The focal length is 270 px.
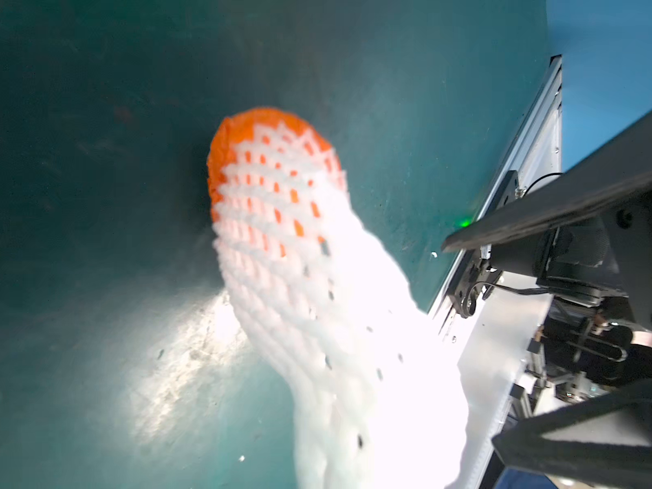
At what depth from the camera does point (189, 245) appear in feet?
0.458

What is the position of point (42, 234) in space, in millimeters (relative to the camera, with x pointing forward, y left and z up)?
(109, 104, 3)

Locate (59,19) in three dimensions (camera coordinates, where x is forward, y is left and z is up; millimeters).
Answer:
(104, 90, 72)

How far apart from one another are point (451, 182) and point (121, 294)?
0.282 metres

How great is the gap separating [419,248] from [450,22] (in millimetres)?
182

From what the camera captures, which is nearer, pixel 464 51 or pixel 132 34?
pixel 132 34

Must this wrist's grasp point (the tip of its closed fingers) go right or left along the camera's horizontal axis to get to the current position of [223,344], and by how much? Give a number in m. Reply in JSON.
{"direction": "left", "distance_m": 0.065}

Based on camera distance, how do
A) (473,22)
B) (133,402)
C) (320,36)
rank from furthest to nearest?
(473,22)
(320,36)
(133,402)

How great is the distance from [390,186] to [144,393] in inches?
7.92

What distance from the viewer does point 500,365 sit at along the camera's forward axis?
52.8 cm

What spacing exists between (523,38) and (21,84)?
43.8 cm

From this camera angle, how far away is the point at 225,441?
0.170m

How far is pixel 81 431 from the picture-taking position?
125 mm

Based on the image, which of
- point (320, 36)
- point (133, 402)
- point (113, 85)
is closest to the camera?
point (113, 85)

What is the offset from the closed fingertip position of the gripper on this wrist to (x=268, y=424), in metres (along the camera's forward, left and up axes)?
(0.096, 0.046, -0.063)

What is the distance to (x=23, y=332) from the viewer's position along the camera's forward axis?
0.110m

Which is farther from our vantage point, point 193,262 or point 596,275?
point 596,275

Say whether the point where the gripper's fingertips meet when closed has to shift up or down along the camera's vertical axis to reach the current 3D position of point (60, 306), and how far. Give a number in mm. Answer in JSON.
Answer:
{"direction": "up", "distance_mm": 32}

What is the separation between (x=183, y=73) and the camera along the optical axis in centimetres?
12.7

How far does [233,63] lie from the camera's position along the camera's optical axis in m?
0.138

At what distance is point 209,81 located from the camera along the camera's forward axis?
0.438ft

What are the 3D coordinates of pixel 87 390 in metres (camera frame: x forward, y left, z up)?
(0.124, 0.104, -0.060)

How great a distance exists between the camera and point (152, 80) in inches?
4.78

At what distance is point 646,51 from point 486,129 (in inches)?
10.24

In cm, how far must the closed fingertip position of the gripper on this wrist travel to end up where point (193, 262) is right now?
10.0

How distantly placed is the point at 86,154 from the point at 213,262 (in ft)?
0.207
